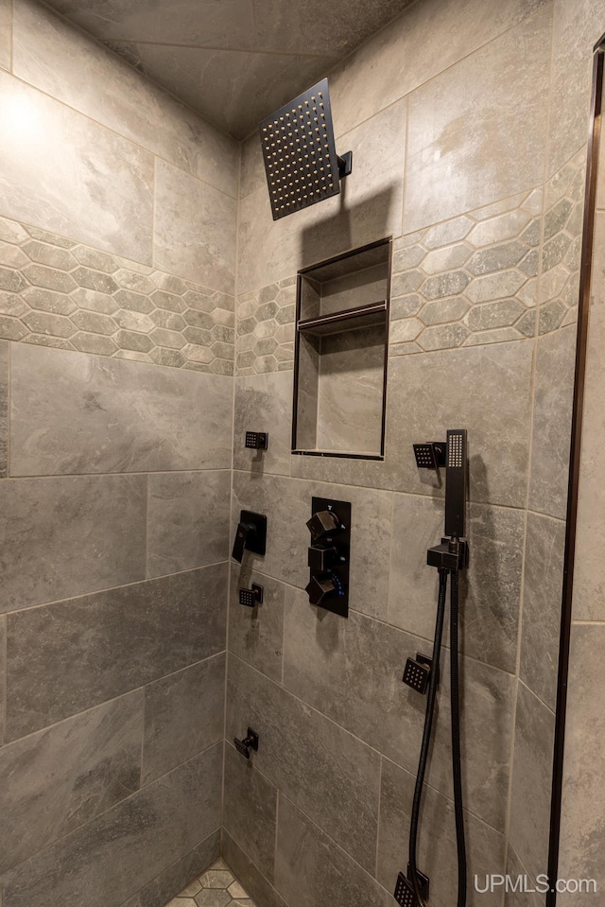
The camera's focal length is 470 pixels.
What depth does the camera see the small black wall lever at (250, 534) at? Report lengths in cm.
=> Close to 82.6 cm.
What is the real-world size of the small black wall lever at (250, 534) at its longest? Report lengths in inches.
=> 3.5 in.
